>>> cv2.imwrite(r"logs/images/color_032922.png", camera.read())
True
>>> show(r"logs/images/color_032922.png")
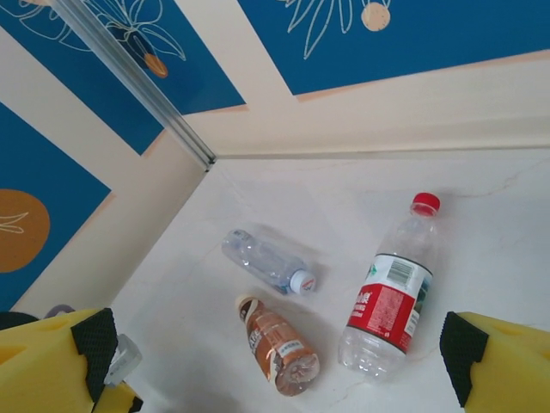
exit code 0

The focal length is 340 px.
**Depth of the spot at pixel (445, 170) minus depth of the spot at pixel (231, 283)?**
-8.4 cm

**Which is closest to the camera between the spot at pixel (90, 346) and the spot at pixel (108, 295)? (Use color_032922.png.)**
the spot at pixel (90, 346)

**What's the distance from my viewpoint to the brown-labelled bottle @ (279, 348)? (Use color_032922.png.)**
36.9 cm

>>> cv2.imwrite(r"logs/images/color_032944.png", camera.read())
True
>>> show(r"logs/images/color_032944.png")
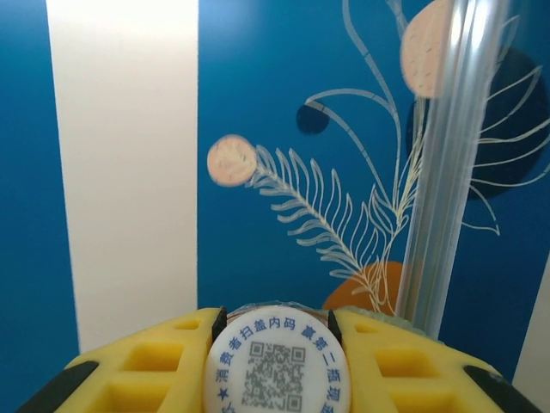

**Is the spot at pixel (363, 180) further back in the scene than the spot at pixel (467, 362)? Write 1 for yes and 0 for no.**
1

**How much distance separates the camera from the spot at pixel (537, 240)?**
29.0 cm

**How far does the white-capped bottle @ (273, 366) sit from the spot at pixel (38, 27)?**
33.9 cm

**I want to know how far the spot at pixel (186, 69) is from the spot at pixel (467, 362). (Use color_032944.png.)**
31.4 cm

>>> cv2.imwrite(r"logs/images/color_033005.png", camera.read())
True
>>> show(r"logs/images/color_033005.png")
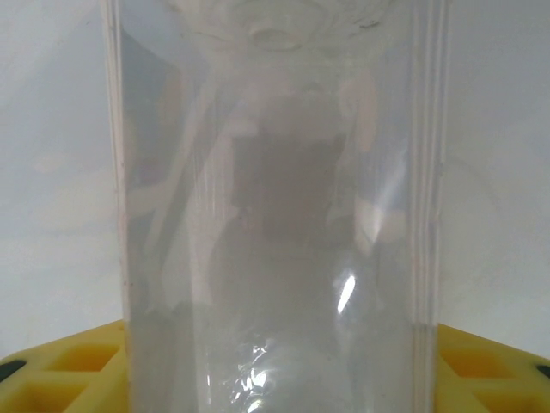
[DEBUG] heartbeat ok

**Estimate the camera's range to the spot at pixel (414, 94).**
11.2 cm

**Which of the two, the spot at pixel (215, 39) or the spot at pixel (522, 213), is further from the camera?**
the spot at pixel (215, 39)

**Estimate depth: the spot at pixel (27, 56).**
15.1 cm

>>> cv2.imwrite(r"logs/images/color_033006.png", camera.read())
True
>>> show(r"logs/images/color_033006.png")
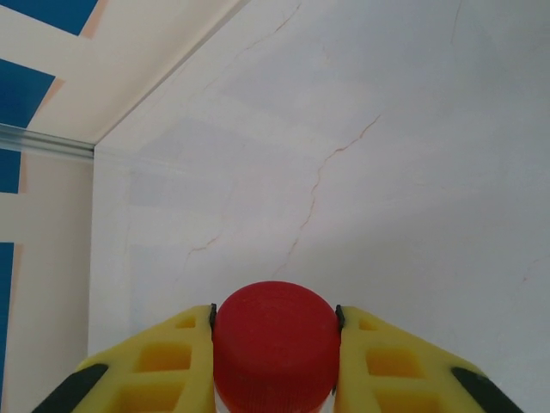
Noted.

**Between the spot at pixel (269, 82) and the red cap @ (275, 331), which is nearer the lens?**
the red cap @ (275, 331)

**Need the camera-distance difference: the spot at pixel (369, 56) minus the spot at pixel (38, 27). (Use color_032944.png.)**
6.6 cm

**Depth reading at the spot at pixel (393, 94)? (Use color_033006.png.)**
26.7 cm

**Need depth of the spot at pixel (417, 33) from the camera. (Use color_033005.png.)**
11.1 cm

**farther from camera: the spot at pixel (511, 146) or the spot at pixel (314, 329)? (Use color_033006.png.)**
the spot at pixel (511, 146)

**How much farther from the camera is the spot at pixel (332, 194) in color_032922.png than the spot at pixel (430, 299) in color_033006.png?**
34.1 cm

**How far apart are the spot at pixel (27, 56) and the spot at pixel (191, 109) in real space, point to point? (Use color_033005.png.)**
8.7 cm

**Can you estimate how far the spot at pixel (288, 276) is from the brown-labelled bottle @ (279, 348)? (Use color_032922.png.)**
10.7 cm

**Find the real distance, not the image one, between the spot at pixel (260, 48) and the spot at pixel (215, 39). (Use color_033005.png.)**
1.8 cm

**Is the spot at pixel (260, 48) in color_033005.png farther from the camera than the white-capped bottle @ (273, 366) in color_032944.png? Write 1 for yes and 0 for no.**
1

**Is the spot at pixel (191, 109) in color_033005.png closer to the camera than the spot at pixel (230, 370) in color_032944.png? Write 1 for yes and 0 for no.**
0

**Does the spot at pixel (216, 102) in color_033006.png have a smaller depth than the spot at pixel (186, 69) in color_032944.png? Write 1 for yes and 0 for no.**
0

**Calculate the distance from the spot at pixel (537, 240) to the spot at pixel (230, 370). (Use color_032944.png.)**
32.5 cm

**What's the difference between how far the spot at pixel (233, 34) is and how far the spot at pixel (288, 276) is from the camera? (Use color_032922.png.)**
9.0 cm

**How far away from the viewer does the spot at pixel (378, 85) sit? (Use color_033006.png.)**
27.6 cm

